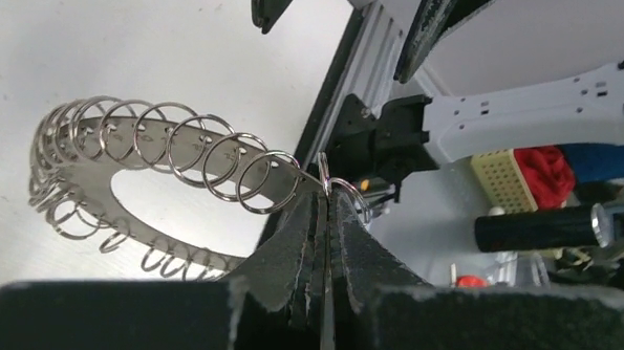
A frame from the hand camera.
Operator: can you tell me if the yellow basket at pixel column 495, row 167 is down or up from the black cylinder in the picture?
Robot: Up.
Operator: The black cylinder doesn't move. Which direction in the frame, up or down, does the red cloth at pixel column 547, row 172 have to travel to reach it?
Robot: Down.
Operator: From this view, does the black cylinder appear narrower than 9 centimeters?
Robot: Yes.
